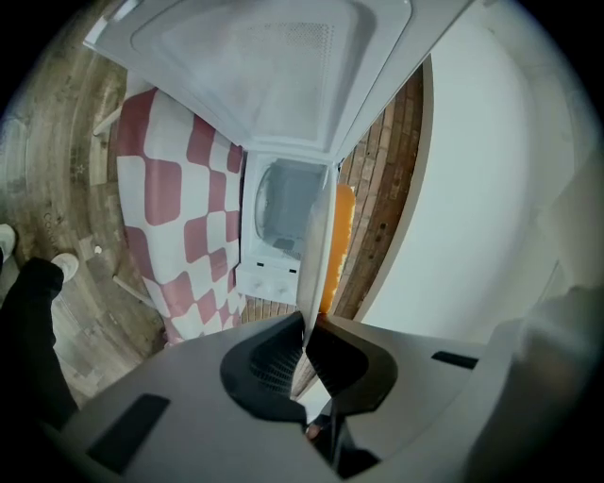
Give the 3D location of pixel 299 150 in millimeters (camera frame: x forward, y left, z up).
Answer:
(277, 5, 195)

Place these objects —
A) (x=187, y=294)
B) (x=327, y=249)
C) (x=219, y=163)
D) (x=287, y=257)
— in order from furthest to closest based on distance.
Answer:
(x=287, y=257) → (x=219, y=163) → (x=187, y=294) → (x=327, y=249)

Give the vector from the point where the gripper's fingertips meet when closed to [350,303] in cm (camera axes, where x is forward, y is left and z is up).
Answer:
(80.1, -32.6, -37.8)

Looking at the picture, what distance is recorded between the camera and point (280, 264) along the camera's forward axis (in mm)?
416

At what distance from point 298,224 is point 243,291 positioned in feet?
1.18

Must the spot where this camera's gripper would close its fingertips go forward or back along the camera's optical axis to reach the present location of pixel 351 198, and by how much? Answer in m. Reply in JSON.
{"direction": "back", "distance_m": 0.018}

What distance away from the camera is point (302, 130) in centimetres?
19.8

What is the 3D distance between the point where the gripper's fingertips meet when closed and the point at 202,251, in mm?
255

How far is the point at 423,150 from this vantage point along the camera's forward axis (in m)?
0.49

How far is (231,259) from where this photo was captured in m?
0.38

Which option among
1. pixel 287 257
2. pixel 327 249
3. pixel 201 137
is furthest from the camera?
pixel 287 257

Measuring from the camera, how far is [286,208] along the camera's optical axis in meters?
0.61

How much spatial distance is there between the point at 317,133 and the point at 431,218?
2.302ft

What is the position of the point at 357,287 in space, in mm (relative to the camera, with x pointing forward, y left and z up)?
(863, -355, -300)

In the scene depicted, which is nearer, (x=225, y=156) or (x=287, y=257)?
(x=225, y=156)

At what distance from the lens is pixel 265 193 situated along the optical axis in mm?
443

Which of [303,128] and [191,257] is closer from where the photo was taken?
[303,128]

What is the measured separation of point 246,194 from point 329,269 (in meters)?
0.34

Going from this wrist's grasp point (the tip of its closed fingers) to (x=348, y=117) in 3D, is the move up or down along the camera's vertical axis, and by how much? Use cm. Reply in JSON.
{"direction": "up", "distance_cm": 20.9}

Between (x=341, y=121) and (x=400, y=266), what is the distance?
0.73 m

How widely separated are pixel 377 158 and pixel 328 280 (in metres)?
0.76

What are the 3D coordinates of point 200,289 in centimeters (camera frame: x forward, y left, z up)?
(25.6, 21.4, -10.2)

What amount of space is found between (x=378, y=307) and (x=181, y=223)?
3.131ft

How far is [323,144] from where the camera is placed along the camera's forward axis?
0.23 metres

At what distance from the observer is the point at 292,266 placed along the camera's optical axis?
1.364 ft

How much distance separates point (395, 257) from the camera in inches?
24.91

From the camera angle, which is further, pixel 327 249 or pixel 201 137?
pixel 201 137
